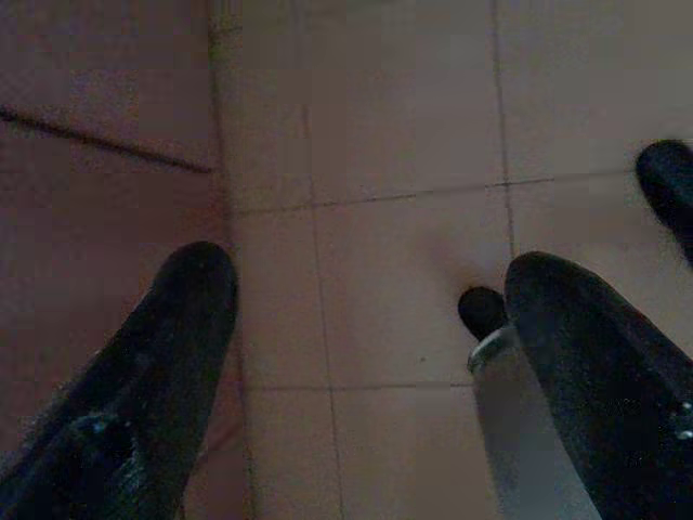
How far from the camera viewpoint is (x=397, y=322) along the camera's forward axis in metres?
0.660

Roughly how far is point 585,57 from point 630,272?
297mm

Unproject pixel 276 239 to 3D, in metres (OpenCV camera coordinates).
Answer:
(-0.117, -0.032, 0.687)

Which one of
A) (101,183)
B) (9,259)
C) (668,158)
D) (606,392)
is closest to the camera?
(606,392)

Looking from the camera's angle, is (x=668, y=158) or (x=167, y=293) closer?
(x=167, y=293)

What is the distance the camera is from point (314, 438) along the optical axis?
2.310ft

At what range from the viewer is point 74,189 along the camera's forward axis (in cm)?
37.6

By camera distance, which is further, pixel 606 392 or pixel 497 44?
pixel 497 44

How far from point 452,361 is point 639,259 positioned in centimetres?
29.0

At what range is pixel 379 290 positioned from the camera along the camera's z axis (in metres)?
0.662

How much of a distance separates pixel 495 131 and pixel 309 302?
37.4 centimetres

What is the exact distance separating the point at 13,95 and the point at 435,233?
49.9 centimetres

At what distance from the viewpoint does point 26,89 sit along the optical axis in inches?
13.15

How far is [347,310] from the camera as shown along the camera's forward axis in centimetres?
67.5

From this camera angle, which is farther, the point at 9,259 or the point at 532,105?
the point at 532,105

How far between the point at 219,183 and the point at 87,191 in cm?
28.1

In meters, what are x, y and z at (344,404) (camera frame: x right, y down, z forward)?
(-0.010, 0.228, 0.687)

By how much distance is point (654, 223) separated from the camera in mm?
578

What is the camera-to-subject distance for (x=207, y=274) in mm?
88

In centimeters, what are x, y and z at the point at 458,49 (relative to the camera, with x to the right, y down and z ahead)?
(15.2, -29.8, 61.0)

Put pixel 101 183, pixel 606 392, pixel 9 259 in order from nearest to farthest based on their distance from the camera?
pixel 606 392 → pixel 9 259 → pixel 101 183

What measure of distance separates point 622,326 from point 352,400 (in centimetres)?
65.1

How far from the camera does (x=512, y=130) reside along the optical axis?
0.606m
